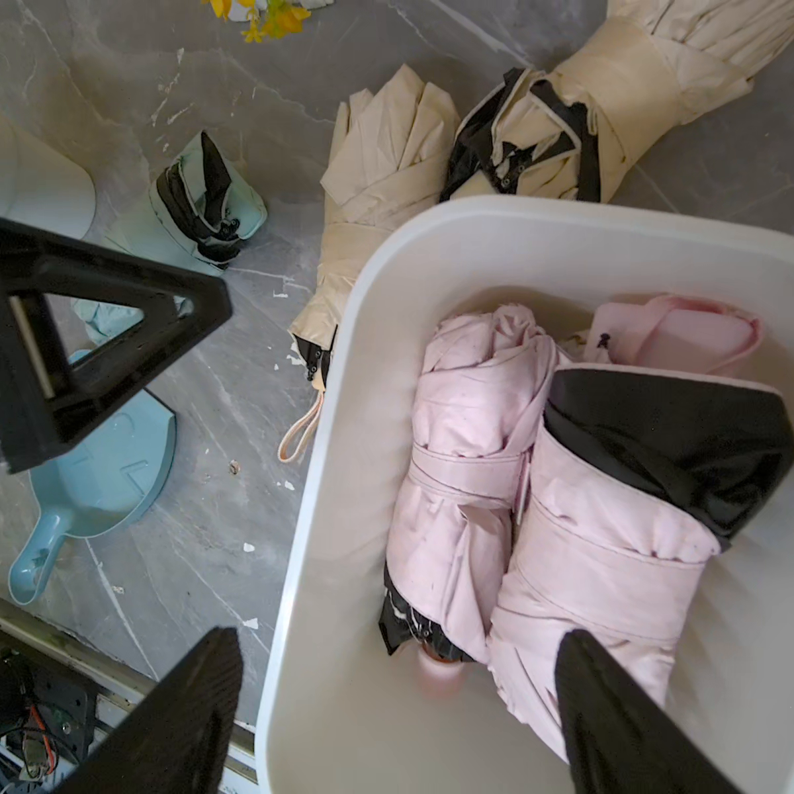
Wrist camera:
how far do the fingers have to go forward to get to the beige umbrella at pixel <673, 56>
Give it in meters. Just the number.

0.176

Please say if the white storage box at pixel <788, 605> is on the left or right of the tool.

right

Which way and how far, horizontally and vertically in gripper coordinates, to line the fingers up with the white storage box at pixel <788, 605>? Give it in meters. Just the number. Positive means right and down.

(0.117, 0.022)

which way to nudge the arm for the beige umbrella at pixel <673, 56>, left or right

right

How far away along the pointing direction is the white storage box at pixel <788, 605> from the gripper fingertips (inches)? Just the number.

1.2

